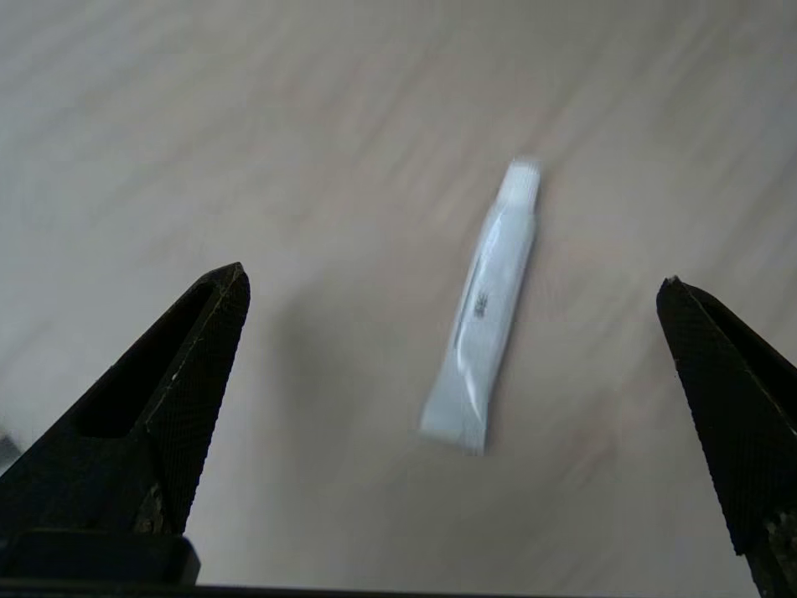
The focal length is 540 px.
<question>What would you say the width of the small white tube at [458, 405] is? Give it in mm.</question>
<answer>13 millimeters</answer>
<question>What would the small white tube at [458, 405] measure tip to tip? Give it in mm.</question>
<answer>76 millimeters</answer>
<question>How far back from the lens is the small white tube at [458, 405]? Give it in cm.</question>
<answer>14 centimeters</answer>
